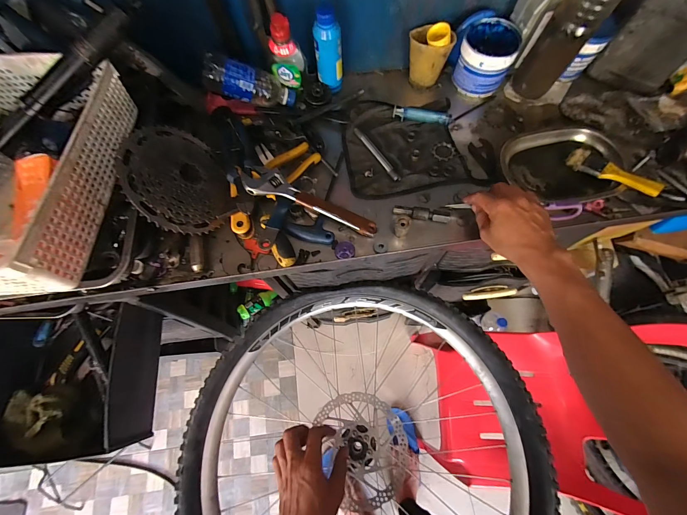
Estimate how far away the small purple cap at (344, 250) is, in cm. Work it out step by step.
Opposite edges: (333, 250), (355, 250)
Real span ≈ 3.7 cm
Span in pixels = 355 − 333 = 22 px
Focal length ≈ 300 px
Depth = focal length × real span / span in pixels = 300 × 3.7 / 22 = 50.5 cm
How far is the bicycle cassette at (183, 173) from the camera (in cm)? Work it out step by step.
Opposite edges: (118, 181), (228, 181)
Real span ≈ 17.4 cm
Span in pixels = 228 − 118 = 110 px
Depth = focal length × real span / span in pixels = 300 × 17.4 / 110 = 47.5 cm
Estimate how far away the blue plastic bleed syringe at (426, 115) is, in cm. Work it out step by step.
Opposite edges: (393, 111), (452, 119)
Real span ≈ 12.0 cm
Span in pixels = √((452 − 393)² + (119 − 111)²) = 60 px
Depth = focal length × real span / span in pixels = 300 × 12.0 / 60 = 60.0 cm
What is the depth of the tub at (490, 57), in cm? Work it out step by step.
Opposite edges: (500, 17), (472, 97)
Real span ≈ 16.7 cm
Span in pixels = √((500 − 472)² + (97 − 17)²) = 85 px
Depth = focal length × real span / span in pixels = 300 × 16.7 / 85 = 58.9 cm
